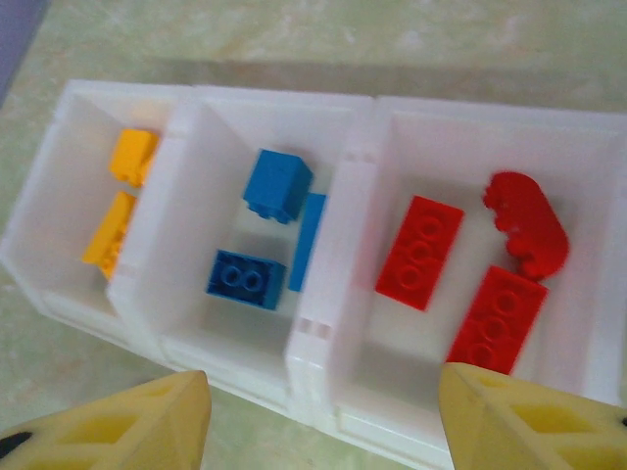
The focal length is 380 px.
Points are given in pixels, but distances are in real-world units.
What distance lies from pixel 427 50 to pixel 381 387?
0.24 meters

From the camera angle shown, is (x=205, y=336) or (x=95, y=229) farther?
(x=95, y=229)

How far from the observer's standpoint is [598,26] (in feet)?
0.82

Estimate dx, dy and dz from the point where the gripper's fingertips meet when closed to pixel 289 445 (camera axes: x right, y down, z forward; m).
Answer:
(-0.019, 0.101, 0.155)

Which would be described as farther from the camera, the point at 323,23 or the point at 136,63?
the point at 136,63

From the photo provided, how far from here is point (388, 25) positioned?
30.3 centimetres

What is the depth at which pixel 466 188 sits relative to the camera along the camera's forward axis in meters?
0.25

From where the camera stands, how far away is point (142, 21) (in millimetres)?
402

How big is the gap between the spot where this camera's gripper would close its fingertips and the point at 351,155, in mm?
131

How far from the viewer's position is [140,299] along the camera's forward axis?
0.23 m

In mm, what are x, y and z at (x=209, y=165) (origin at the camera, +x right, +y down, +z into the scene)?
(-73, -47, 259)

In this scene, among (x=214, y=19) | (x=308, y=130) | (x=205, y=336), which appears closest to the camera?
(x=308, y=130)

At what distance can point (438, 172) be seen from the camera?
24.3 cm

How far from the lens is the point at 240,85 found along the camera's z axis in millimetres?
336

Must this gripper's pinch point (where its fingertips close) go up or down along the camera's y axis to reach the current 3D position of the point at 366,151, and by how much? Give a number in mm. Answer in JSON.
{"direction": "up", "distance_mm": 79}

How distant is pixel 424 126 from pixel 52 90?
429mm

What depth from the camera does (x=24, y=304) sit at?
0.35 metres

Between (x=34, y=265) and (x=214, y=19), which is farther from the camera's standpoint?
(x=214, y=19)

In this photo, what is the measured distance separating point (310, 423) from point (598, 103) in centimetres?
26.4

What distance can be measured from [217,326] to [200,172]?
0.370 feet

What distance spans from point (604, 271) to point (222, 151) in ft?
0.75

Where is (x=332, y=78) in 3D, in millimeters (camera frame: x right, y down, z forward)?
(13, -127, 307)

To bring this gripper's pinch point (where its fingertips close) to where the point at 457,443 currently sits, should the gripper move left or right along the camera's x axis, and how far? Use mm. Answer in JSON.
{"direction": "right", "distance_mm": 29}

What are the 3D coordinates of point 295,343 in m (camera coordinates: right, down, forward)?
(-0.010, 0.051, 0.182)

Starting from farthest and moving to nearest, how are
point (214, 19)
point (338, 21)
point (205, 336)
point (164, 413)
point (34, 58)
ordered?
1. point (34, 58)
2. point (214, 19)
3. point (338, 21)
4. point (205, 336)
5. point (164, 413)

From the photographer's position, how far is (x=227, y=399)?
0.882 ft

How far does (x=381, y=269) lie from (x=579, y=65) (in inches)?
7.47
